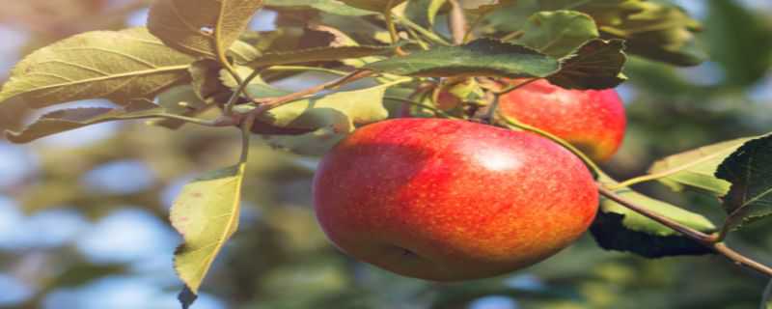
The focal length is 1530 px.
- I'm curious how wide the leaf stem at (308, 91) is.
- 2 mm.
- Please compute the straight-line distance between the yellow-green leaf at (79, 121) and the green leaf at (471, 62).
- 111 mm.
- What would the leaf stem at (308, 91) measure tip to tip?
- 37 mm.
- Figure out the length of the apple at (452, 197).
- 81 mm.
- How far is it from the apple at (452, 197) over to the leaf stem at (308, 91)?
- 51 mm.
